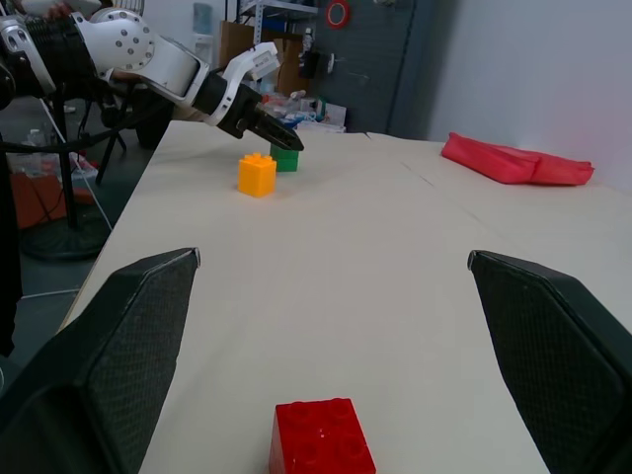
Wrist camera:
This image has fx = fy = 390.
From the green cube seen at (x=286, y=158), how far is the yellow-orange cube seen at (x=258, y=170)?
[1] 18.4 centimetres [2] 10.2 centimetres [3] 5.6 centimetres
2
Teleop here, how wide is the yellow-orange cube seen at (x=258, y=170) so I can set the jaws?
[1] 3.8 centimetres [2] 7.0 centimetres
1
